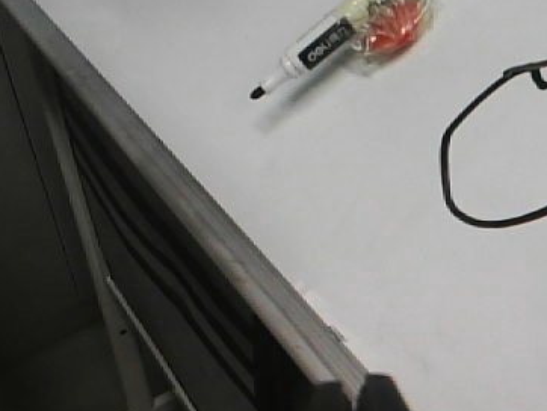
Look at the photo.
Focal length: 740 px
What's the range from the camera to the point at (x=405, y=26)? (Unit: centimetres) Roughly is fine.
34 centimeters
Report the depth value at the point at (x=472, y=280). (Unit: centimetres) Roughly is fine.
28 centimeters
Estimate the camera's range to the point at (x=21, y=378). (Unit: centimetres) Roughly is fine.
131 centimeters
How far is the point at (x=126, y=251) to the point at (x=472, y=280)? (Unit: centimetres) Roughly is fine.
48 centimeters
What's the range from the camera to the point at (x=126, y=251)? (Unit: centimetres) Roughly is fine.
71 centimeters
